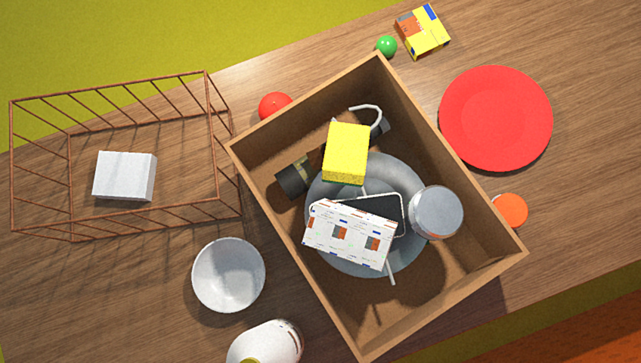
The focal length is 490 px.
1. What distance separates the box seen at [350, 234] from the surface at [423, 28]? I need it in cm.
49 centimetres
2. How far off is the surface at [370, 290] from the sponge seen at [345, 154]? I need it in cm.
27 centimetres
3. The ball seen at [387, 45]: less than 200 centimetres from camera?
Yes
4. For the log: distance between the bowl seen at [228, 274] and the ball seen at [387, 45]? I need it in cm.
53 centimetres
